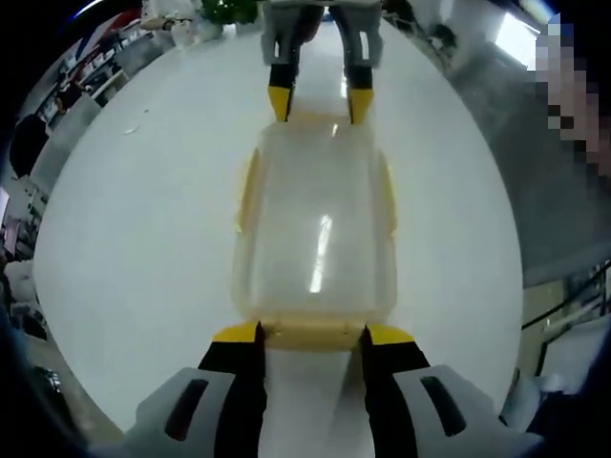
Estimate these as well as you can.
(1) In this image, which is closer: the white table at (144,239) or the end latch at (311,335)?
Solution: The end latch
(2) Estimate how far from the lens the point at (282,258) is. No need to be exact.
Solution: About 5in
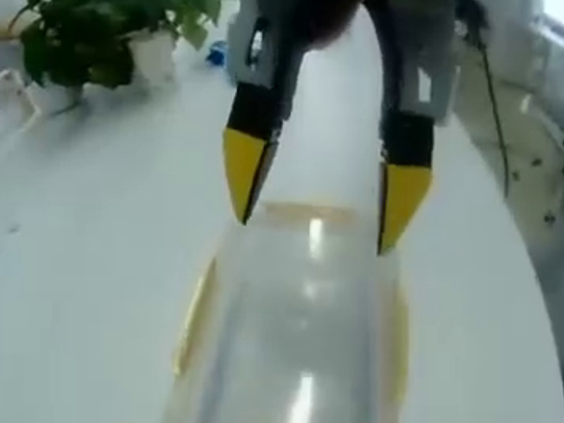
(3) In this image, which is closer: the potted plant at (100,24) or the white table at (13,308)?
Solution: The white table
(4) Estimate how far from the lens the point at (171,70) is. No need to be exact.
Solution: About 21in
